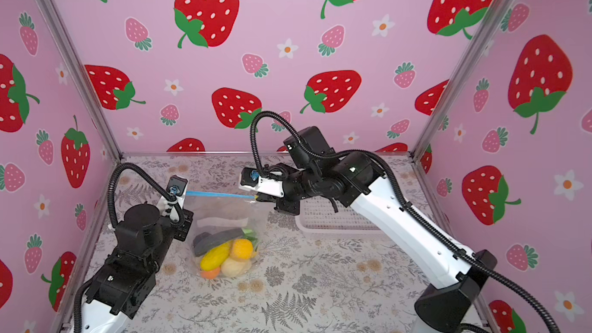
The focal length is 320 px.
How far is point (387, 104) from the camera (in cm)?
111.2
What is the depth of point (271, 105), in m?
1.11
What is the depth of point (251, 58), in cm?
98.2
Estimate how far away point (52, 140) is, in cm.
87.4
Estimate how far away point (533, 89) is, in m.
0.76
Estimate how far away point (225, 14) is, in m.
0.88
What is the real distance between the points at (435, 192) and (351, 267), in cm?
49.9
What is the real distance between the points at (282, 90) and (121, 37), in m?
0.52
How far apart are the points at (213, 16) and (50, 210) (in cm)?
70.3
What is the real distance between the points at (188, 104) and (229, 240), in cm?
52.6
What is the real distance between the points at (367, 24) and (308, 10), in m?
0.18
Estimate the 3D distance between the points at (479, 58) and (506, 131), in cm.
25.8
